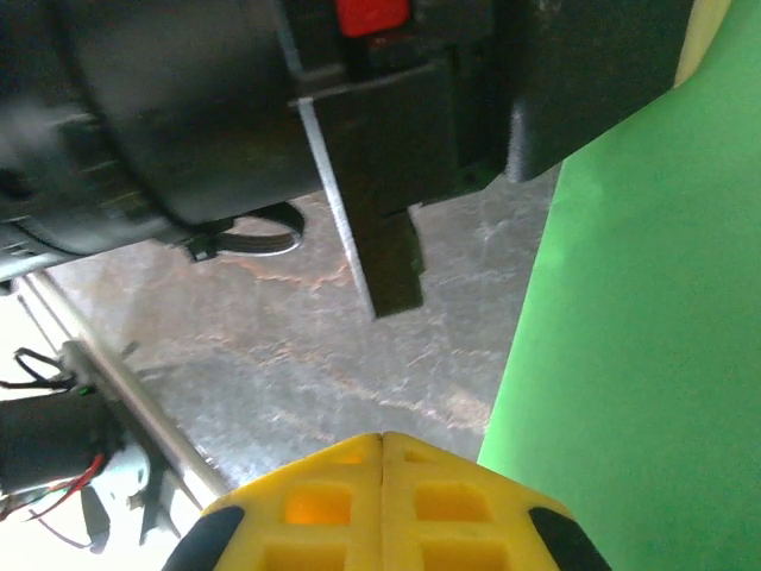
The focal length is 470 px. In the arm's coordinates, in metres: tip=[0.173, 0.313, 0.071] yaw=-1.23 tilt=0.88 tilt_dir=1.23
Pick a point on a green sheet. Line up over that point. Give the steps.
Green sheet: at (627, 416)
Going straight down, the gripper lands at: (518, 411)
Error right in the picture ≈ 0.029 m
Error up in the picture ≈ 0.004 m
Picture right, in the arm's axes = (cos(yaw), sin(yaw)) = (cos(-1.23), sin(-1.23)) = (0.334, -0.942)
Picture up, in the arm's axes = (-sin(yaw), cos(yaw)) = (0.942, 0.334)
Move = error right × picture right + error up × picture up = 0.029 × (0.334, -0.942) + 0.004 × (0.942, 0.334) = (0.013, -0.026) m
New position = tip + move = (0.173, 0.313) + (0.013, -0.026) = (0.186, 0.287) m
Distance to move = √(0.013² + (-0.026)²) = 0.029 m
Lined up before the move (within 0.02 m)? 0.029 ≥ 0.02, so no
